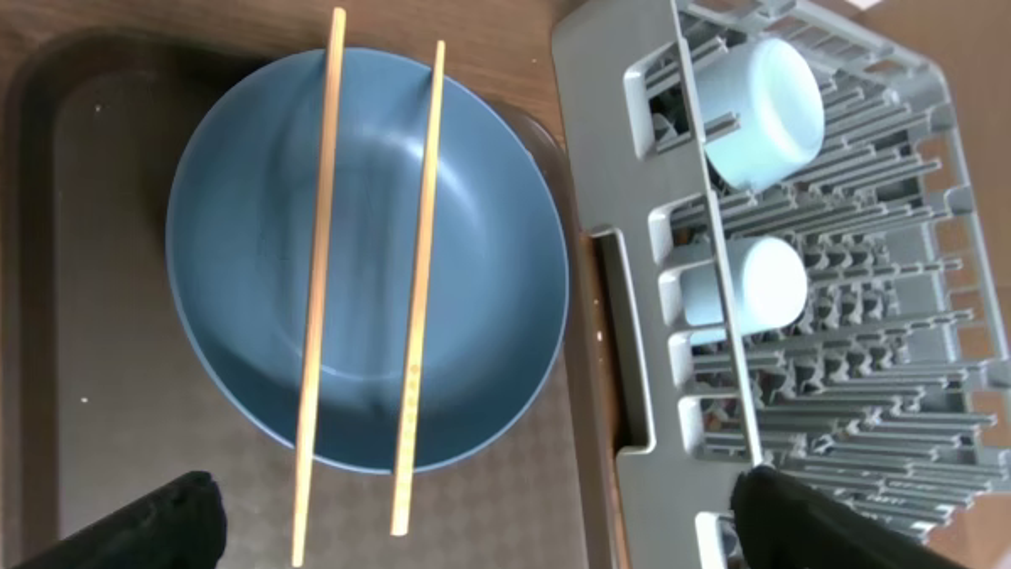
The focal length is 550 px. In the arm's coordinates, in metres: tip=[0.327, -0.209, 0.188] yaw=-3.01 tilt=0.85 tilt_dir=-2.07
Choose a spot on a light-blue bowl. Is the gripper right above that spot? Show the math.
Light-blue bowl: at (240, 218)
Spot straight below the gripper: (237, 443)
Error right in the image ≈ -0.010 m
Error up in the image ≈ 0.103 m
Image right, in the arm's axes = (cos(yaw), sin(yaw)) = (cos(-3.01), sin(-3.01)) = (-0.991, -0.131)
Image up, in the arm's axes = (-sin(yaw), cos(yaw)) = (0.131, -0.991)
Move = error right × image right + error up × image up = -0.010 × (-0.991, -0.131) + 0.103 × (0.131, -0.991) = (0.023, -0.101) m
New position = tip + move = (0.327, -0.209) + (0.023, -0.101) = (0.350, -0.310) m
Length of the move = √(0.023² + (-0.101)²) = 0.104 m
Lined up (within 0.02 m)? 0.104 ≥ 0.02, so no
